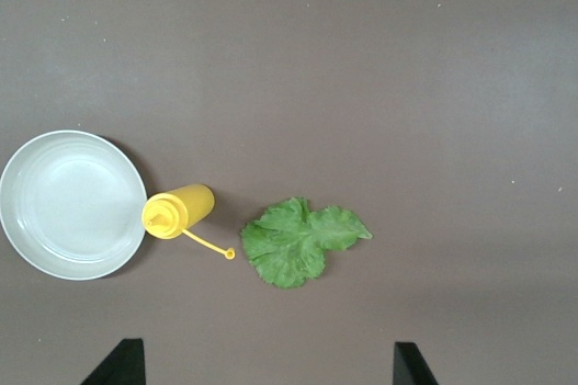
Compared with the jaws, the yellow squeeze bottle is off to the left.
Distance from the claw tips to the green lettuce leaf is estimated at 0.398 m.
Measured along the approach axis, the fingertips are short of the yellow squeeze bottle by 0.259 m.
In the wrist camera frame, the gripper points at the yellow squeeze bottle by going up.
